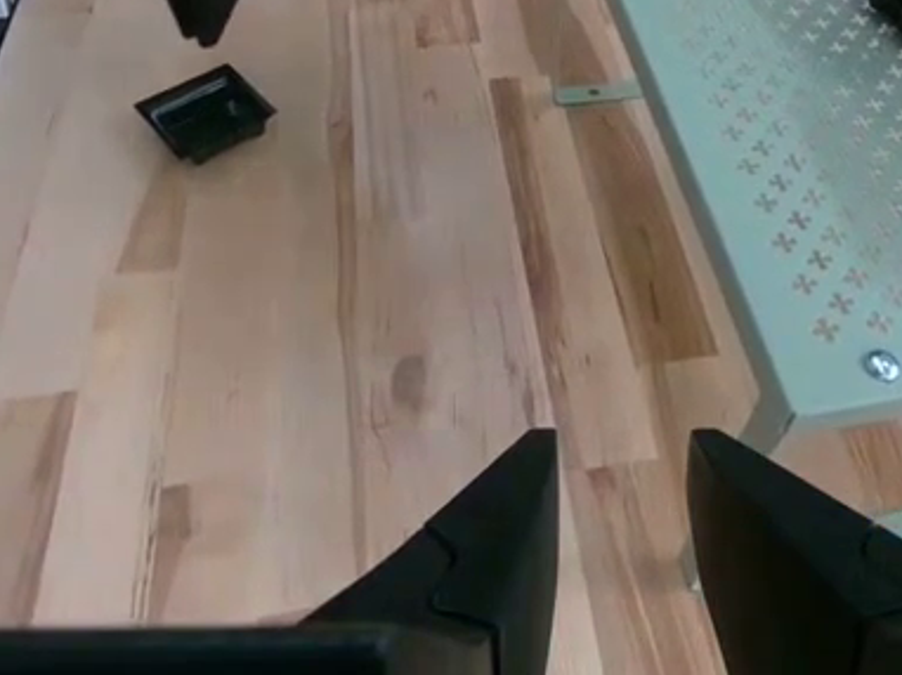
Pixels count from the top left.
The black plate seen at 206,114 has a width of 2.3 in.
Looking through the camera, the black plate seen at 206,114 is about 17.8 in away.
